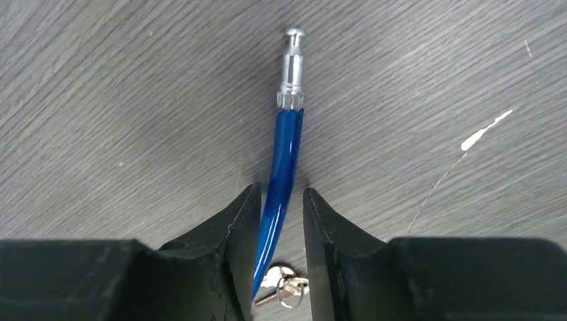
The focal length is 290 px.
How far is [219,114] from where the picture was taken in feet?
0.452

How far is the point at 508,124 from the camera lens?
5.24 inches

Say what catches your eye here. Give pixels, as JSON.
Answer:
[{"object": "cable", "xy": [281, 160]}]

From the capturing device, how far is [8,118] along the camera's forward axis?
0.472 ft

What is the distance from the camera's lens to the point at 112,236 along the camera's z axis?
174 mm

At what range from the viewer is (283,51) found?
124mm

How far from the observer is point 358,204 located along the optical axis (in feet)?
0.511

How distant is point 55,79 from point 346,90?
0.444 ft

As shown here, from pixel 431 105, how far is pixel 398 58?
1.07 inches

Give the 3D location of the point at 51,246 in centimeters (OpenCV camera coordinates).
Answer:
(-2.8, 1.0, 3.4)

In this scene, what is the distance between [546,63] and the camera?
0.121m

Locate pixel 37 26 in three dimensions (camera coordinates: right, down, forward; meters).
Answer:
(-0.107, -0.059, 0.124)

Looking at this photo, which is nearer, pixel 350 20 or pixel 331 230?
pixel 331 230

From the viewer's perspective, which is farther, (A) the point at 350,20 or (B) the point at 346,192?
(B) the point at 346,192

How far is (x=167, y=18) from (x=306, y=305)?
18.3cm

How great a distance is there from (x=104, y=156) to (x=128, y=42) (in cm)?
6.2

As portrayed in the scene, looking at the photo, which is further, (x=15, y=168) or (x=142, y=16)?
(x=15, y=168)

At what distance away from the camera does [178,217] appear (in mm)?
166
